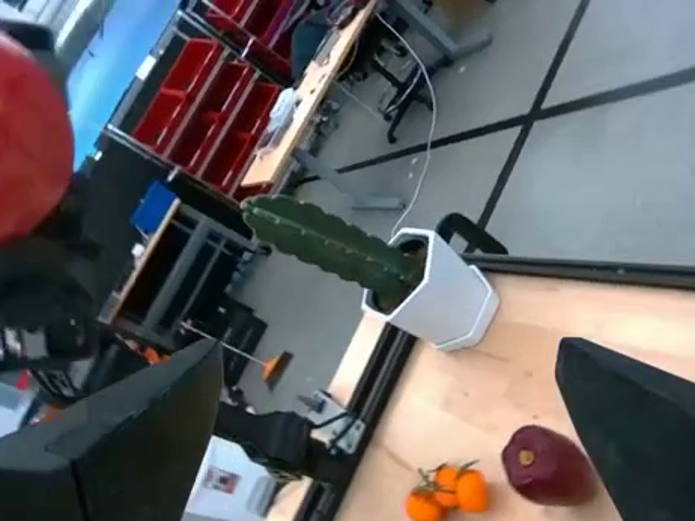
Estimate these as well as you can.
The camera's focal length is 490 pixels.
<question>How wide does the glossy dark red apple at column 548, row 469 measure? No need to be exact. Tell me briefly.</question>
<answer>About 9cm, judging by the image.</answer>
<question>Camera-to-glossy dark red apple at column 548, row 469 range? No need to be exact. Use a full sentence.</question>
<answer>The camera is 42cm from the glossy dark red apple at column 548, row 469.</answer>
